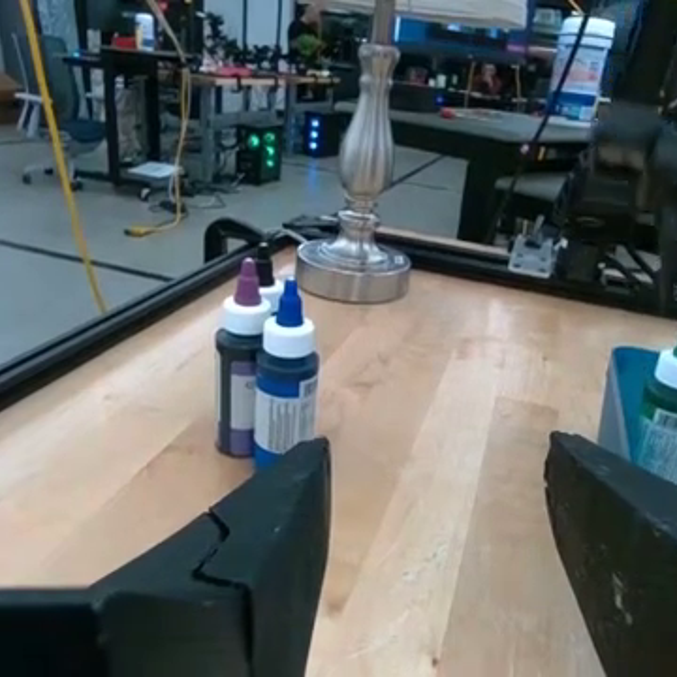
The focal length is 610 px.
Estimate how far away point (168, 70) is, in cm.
357.4
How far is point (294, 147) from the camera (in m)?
5.063
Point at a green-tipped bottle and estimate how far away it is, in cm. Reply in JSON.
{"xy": [676, 392], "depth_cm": 32.6}
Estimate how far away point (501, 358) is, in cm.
53.7
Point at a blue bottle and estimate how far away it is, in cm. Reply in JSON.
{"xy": [286, 365], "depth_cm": 32.2}
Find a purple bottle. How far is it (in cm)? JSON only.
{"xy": [245, 309], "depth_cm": 33.8}
